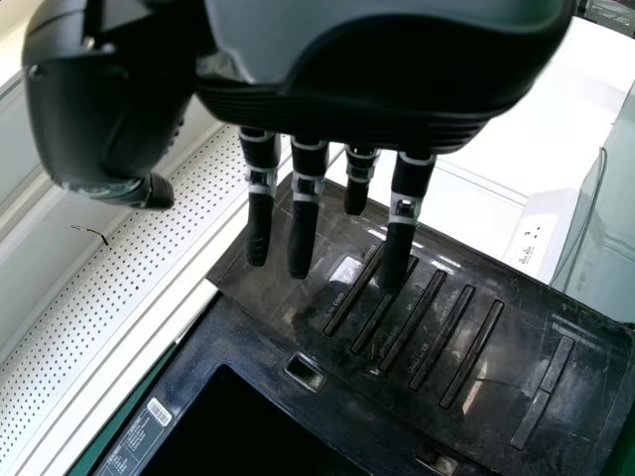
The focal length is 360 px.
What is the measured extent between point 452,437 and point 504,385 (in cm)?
3.8

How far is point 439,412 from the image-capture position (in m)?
0.164

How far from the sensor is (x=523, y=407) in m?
0.156

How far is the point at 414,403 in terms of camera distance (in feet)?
0.555

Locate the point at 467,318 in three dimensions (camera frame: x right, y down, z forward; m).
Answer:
(0.074, 0.058, 0.186)

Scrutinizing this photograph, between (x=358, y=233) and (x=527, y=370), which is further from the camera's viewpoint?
(x=358, y=233)

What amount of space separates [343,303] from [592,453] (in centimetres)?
16.5

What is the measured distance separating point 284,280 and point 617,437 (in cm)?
21.6

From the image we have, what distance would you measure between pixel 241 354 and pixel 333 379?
5.8 cm

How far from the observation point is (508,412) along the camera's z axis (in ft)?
0.513

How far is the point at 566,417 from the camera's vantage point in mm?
145

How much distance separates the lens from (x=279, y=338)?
0.201 meters

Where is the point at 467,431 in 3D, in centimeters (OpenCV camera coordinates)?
(6.9, 11.1, 15.6)

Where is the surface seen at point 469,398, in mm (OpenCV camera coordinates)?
(71, 95, 165)

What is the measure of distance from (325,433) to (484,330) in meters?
0.102

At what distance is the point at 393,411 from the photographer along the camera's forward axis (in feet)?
0.556

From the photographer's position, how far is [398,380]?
176mm

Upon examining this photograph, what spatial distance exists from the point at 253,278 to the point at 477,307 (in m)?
0.133

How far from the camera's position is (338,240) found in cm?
22.4
